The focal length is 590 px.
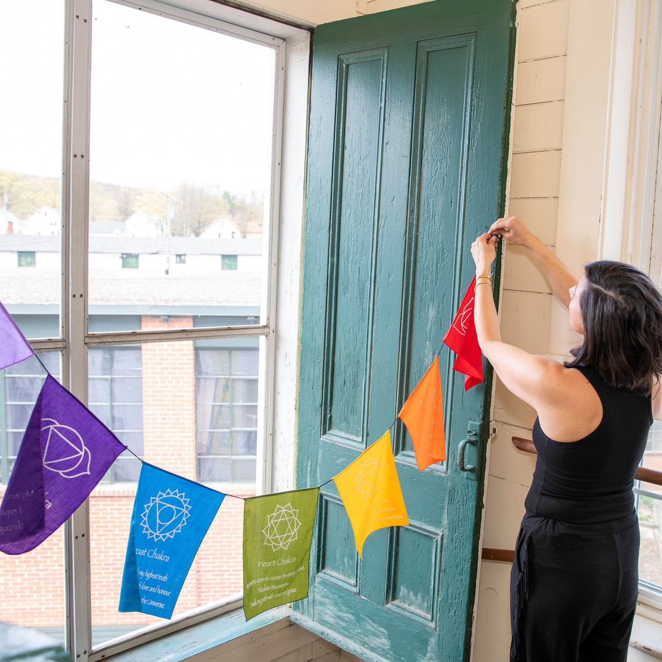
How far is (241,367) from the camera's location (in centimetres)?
240

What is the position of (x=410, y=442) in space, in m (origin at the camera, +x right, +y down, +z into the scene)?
(0.25, 0.36, 1.88)

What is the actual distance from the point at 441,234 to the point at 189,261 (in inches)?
35.4

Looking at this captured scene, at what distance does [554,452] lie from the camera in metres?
1.35

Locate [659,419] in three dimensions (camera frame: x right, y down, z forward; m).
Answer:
(0.92, 0.25, 1.64)

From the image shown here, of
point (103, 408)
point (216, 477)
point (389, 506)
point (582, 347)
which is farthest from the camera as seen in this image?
point (216, 477)

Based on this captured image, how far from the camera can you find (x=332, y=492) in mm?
2064

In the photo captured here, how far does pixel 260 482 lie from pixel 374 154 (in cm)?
134

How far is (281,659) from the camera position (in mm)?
2262

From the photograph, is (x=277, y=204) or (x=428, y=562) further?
(x=277, y=204)

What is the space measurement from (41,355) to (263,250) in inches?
35.3

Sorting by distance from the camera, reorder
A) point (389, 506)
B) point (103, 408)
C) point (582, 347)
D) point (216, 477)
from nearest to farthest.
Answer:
point (582, 347) → point (389, 506) → point (103, 408) → point (216, 477)

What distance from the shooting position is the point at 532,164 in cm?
177

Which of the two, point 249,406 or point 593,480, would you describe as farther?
point 249,406

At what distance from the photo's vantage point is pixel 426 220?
5.90 feet

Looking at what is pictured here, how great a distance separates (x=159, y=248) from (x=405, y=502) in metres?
1.18

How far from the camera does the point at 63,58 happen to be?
1.68 metres

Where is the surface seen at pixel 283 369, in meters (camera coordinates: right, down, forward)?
(-0.18, 0.15, 2.28)

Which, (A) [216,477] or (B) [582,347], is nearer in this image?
(B) [582,347]

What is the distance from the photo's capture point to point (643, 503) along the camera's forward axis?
175 centimetres

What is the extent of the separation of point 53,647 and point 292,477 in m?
0.94

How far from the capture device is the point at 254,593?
1691mm

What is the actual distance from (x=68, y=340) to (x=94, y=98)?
0.73 m
